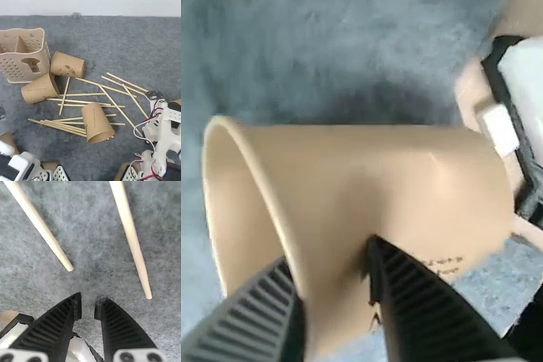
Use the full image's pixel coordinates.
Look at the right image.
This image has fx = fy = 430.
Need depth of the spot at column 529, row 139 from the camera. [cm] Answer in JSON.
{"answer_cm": 17.6}
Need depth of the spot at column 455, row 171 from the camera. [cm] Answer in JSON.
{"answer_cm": 14.2}
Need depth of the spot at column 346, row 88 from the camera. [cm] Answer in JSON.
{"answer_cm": 16.5}
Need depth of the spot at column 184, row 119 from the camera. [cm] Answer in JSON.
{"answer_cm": 16.0}
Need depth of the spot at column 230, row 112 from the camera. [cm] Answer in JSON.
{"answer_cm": 16.1}
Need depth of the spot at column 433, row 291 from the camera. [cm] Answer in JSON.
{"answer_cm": 9.8}
